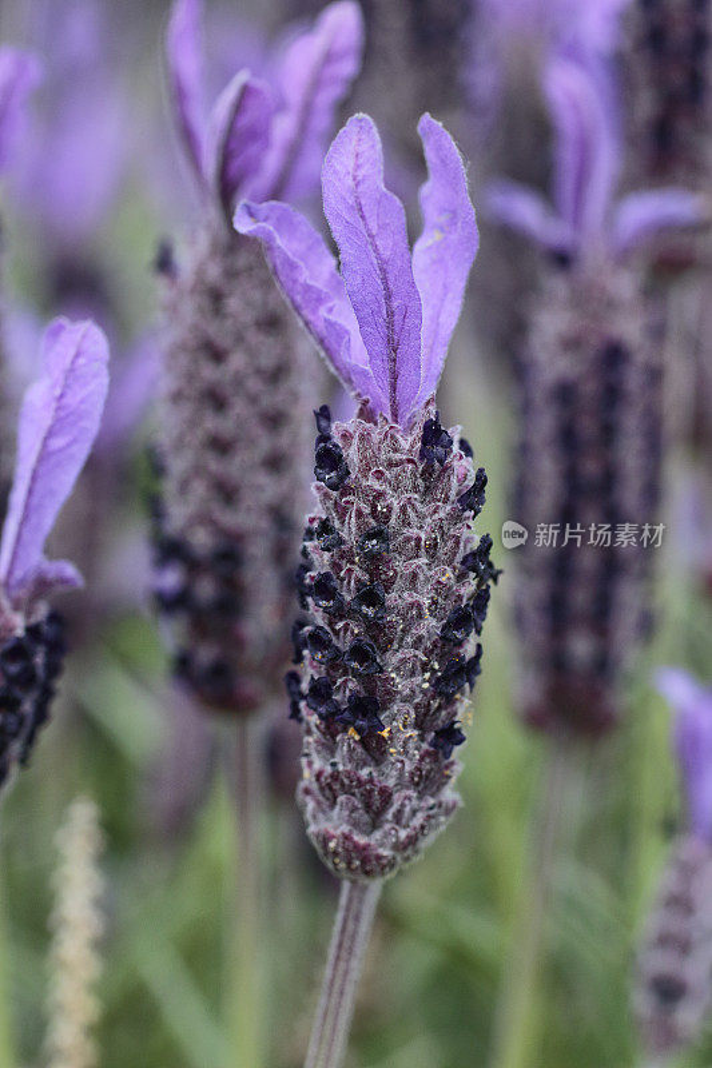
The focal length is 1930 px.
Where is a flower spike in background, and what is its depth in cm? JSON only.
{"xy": [585, 409], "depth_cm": 15.7}
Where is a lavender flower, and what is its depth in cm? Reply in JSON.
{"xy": [385, 510], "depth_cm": 10.5}
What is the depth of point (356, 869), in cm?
11.0
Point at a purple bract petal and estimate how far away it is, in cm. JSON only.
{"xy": [376, 262], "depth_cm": 10.2}
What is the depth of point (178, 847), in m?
0.205
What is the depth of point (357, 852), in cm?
11.0
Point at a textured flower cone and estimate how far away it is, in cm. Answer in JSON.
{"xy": [231, 470], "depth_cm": 13.7}
